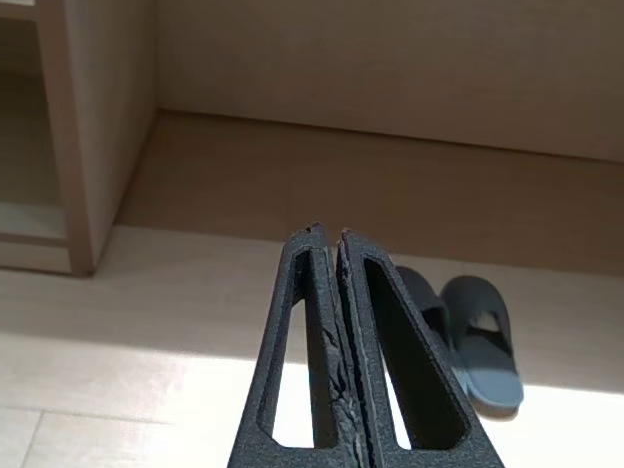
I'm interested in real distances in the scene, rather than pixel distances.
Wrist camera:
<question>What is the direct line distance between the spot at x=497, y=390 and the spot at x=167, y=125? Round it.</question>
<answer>The distance is about 0.84 m.</answer>
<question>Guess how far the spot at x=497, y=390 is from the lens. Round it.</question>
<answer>It's roughly 0.91 m from the lens.</answer>
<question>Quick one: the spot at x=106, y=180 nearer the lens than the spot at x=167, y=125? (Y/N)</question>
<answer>Y.</answer>
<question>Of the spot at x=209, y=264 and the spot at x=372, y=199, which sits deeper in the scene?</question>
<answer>The spot at x=372, y=199, by depth.</answer>
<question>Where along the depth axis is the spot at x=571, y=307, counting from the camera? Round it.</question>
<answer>About 1.09 m.</answer>
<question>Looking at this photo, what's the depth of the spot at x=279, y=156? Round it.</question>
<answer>I'd estimate 1.32 m.</answer>
